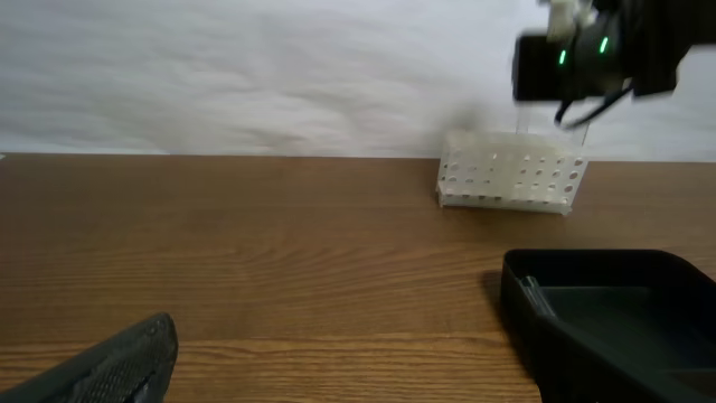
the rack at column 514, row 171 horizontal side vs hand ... right
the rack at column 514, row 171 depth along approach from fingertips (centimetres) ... 38
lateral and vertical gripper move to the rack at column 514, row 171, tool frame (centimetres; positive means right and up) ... (20, -10)
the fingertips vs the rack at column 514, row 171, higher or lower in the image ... lower
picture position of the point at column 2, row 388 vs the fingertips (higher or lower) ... lower
